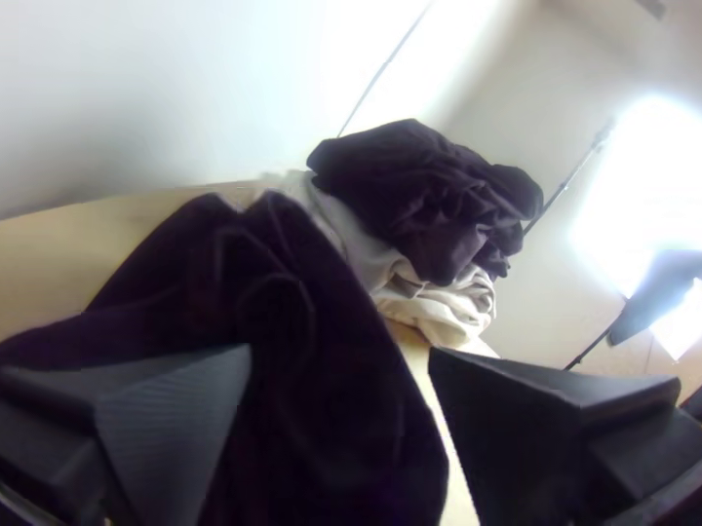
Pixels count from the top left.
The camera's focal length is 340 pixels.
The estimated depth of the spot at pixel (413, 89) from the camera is 36in.
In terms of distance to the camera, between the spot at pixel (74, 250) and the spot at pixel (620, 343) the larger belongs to the spot at pixel (620, 343).
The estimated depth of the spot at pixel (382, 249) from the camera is 12in.
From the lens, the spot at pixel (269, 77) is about 19in away.
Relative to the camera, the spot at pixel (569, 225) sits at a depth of 42in.
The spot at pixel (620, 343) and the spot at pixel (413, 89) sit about 52in from each other.
